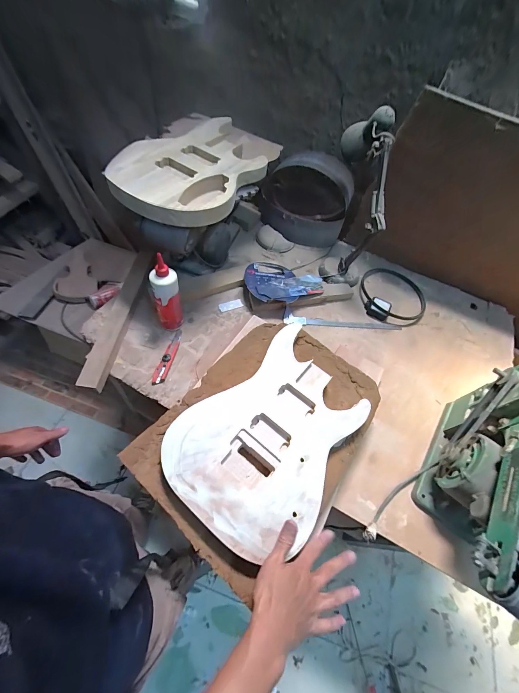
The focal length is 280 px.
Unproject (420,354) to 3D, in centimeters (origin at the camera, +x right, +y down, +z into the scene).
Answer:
(49.7, 2.5, 87.8)

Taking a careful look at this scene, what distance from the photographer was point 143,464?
0.53 metres

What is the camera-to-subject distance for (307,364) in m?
0.64

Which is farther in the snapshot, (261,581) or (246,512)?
(246,512)

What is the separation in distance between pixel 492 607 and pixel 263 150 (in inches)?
73.24

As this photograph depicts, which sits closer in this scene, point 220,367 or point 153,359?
point 220,367

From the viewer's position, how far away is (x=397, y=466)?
69.4 centimetres

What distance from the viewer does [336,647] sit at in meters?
1.02

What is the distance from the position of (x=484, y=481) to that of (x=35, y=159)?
1.82m

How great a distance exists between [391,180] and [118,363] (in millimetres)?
967

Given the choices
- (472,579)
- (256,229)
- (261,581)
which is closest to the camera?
(261,581)

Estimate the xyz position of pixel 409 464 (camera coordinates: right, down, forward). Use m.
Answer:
(0.366, 0.289, 0.696)

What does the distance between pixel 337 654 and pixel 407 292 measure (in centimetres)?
131.5

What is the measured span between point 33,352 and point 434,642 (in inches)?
82.20

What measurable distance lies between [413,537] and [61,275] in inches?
61.81

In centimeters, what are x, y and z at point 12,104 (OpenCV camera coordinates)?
(-90.4, -88.7, 104.1)

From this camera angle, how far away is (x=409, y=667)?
1003 mm

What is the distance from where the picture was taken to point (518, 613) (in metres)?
0.36

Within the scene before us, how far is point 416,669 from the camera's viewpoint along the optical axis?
1.00m

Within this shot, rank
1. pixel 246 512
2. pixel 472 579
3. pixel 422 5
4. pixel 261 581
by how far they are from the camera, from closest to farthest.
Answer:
1. pixel 261 581
2. pixel 246 512
3. pixel 472 579
4. pixel 422 5

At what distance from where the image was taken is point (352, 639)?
1037mm

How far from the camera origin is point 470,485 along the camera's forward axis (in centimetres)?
53.7

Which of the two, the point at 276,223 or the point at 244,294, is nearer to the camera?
the point at 244,294
